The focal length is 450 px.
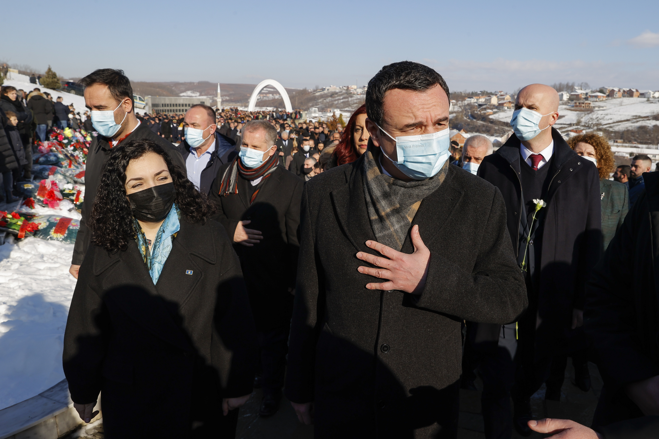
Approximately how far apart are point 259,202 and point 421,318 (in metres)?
1.98

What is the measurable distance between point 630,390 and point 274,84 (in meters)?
71.9

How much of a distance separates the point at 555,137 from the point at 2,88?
11.3 meters

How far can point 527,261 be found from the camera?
282 cm

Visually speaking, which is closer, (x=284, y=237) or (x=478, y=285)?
(x=478, y=285)

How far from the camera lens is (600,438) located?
101 cm

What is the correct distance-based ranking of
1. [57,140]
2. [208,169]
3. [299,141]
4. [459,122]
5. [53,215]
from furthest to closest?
[459,122] > [299,141] > [57,140] > [53,215] > [208,169]

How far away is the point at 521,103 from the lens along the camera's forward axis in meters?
3.12

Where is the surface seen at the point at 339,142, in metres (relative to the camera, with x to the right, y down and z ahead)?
(0.08, -0.56, 3.30)

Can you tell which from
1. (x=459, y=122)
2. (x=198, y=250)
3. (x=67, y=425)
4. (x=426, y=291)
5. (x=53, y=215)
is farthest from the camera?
(x=459, y=122)

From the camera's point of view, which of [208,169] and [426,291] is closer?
[426,291]

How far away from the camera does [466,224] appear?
1.55 m

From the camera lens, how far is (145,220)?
2.11 m

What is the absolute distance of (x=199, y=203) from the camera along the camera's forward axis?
2191 millimetres

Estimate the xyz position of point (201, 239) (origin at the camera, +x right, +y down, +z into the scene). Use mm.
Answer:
(-589, 92, 2086)

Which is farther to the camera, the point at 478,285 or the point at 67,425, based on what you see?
the point at 67,425

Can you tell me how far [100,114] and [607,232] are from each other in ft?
13.5

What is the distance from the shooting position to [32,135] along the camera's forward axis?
39.2ft

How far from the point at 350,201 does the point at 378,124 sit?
297mm

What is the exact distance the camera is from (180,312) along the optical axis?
1.98 m

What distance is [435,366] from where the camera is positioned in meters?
1.60

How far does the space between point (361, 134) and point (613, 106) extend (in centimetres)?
7244

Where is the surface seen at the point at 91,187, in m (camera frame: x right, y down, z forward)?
(-1.64, -0.22, 3.13)
